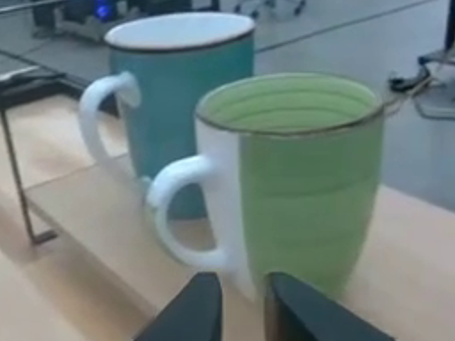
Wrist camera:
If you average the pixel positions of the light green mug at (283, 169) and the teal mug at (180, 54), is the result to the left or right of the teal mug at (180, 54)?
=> Right
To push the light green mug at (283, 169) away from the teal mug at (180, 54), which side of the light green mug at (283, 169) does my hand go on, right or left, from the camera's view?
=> Left
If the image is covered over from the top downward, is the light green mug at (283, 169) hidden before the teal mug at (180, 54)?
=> No
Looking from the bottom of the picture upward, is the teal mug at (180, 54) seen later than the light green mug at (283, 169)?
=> Yes
